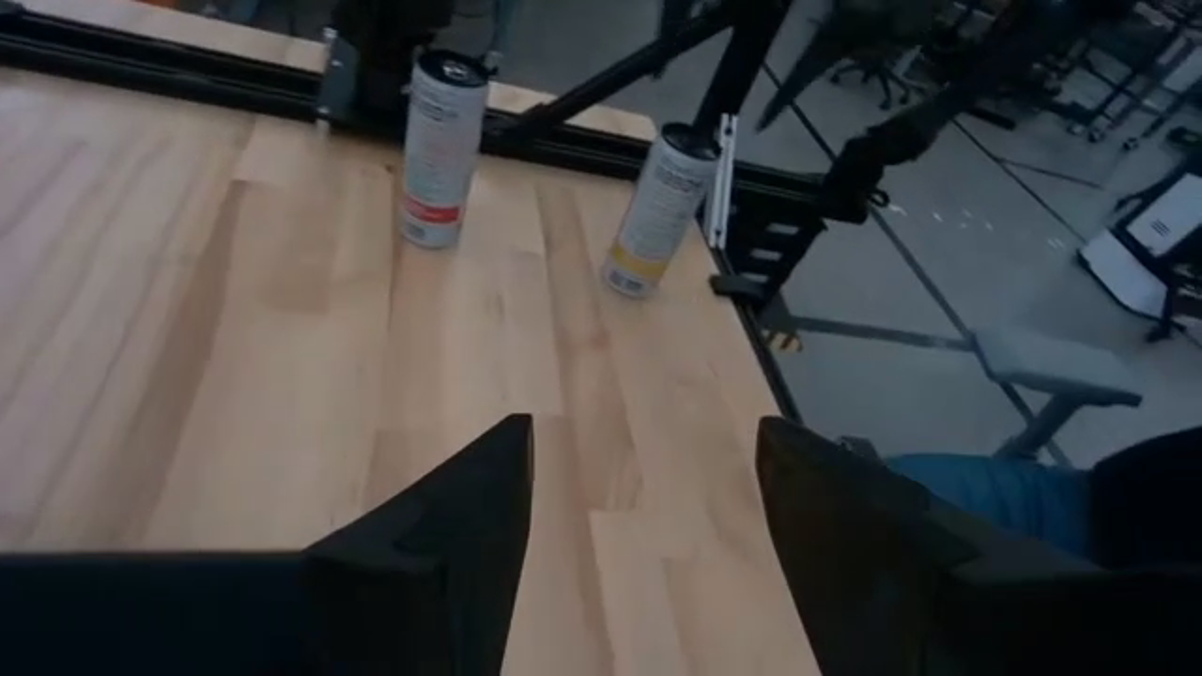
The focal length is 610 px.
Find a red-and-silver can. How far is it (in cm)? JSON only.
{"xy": [447, 96], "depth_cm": 44.3}
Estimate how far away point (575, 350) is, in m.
0.517
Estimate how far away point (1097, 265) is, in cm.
314.9
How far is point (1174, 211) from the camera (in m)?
2.967
